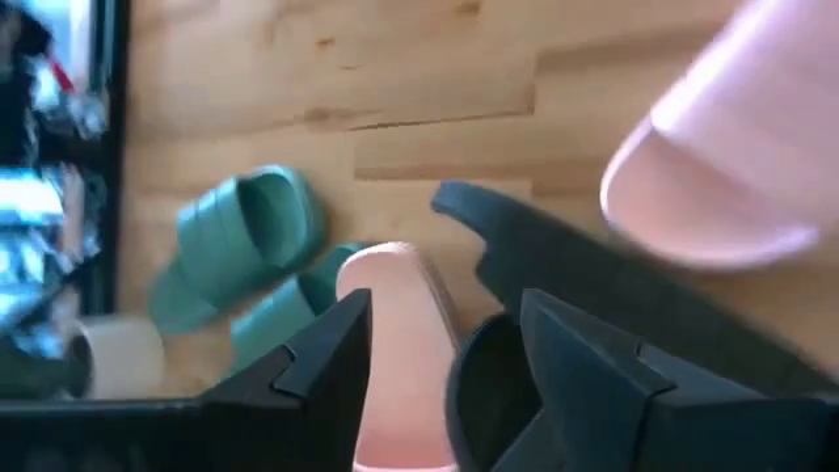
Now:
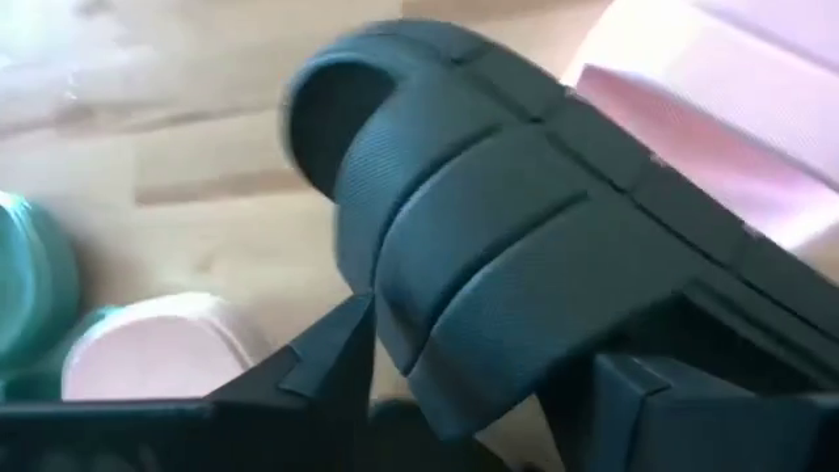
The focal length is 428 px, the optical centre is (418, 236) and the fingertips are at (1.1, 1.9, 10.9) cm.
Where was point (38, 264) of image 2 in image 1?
[305, 214]
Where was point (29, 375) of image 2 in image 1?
[304, 275]
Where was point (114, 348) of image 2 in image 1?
[359, 268]
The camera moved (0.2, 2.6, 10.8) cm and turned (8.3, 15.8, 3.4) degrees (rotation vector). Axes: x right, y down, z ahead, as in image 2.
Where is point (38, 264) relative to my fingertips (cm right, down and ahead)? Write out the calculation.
In image 1: (305, 214)
Lens distortion: small
Without the rotation = (305, 214) rotated by (-8.3, -15.8, -3.4) degrees = (165, 289)
Disparity in x = 165 - 38 = 127 px
Pixels from centre = 165 - 418 = -253 px
Depth = (focal length · move right - pixels from centre · move ahead) / disparity = (428 · 0.2 - (-253) · 10.8) / 127 = (85.6 - (-2732.4)) / 127 = 2818 / 127 = 22.2 cm
Right of the camera ≈ -20.0 cm
Down from the camera ≈ 1.5 cm
From the fingertips = (right, down, depth) - fingertips = (-20.0, 1.5, 22.2) - (1.1, 1.9, 10.9) = (-21.1, -0.4, 11.3) cm
If I closed now, would that point be between the fingertips? no
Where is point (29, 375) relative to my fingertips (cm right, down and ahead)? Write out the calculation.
In image 1: (304, 275)
Lens distortion: small
Without the rotation = (304, 275) rotated by (-8.3, -15.8, -3.4) degrees = (163, 360)
Disparity in x = 163 - 29 = 134 px
Pixels from centre = 163 - 418 = -255 px
Depth = (focal length · move right - pixels from centre · move ahead) / disparity = (428 · 0.2 - (-255) · 10.8) / 134 = (85.6 - (-2754)) / 134 = 2839.6 / 134 = 21.2 cm
Right of the camera ≈ -19.5 cm
Down from the camera ≈ 7.0 cm
From the fingertips = (right, down, depth) - fingertips = (-19.5, 7.0, 21.2) - (1.1, 1.9, 10.9) = (-20.6, 5.1, 10.3) cm
If I closed now, would that point be between the fingertips? no
